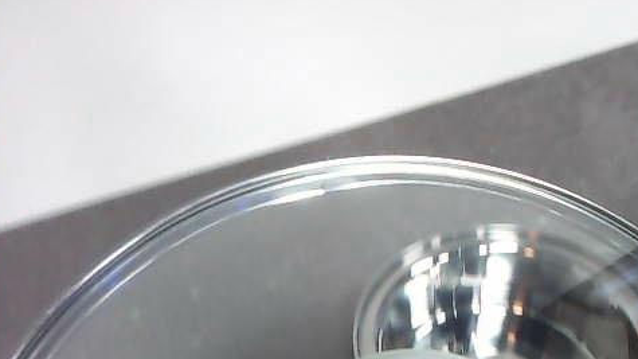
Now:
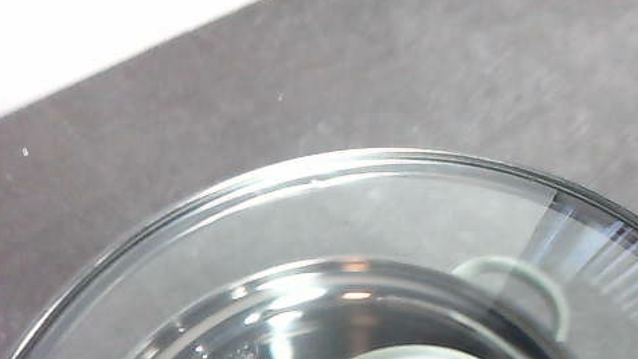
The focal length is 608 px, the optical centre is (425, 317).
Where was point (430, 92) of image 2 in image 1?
[595, 160]
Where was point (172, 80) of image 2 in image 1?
[416, 131]
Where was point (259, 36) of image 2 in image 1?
[479, 110]
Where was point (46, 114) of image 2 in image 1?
[335, 141]
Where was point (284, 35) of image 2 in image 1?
[495, 111]
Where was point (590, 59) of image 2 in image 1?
out of view
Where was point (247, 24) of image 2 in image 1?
[472, 102]
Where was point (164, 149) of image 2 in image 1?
hidden
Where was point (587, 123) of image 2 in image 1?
out of view
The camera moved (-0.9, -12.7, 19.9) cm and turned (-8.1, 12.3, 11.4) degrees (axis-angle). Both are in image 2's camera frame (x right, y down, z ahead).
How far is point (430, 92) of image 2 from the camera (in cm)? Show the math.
Match in image 1: (595, 160)
Lens distortion: small
With the camera's turn undone = (595, 160) rotated by (8.1, -12.3, -11.4) degrees = (423, 52)
Parallax in y = 52 − 92 = -40 px
Pixels from centre = 52 − 317 = -265 px
Depth = (focal length × move down − pixels from centre × move ahead) / parallax = (608 × (-12.7) − (-265) × 19.9) / (-40) = (-7721.6 − (-5273.5)) / (-40) = -2448.1 / (-40) = 61.2 cm
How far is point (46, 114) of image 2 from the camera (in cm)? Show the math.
Match in image 1: (335, 141)
Lens distortion: small
With the camera's turn undone = (335, 141) rotated by (8.1, -12.3, -11.4) degrees = (139, 66)
Parallax in x = 139 − 46 = 93 px
Pixels from centre = 139 − 425 = -286 px
Depth = (focal length × move right − pixels from centre × move ahead) / parallax = (608 × (-0.9) − (-286) × 19.9) / 93 = (-547.2 − (-5691.4)) / 93 = 5144.2 / 93 = 55.3 cm
